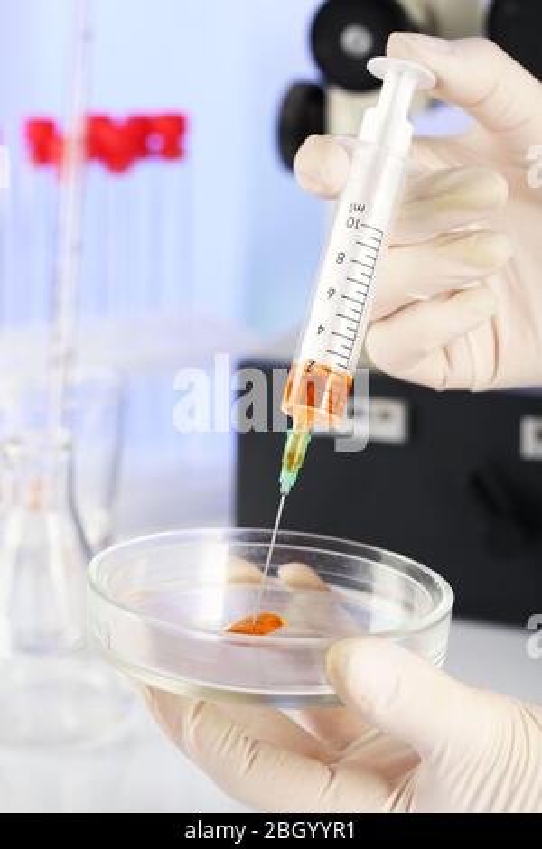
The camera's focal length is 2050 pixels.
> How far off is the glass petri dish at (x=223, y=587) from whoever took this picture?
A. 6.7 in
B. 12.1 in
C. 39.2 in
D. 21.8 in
D
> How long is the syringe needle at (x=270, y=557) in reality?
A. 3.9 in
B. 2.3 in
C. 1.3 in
C
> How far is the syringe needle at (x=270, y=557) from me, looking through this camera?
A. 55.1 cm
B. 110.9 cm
A
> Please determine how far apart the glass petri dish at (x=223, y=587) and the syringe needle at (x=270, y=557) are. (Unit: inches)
0.6 in
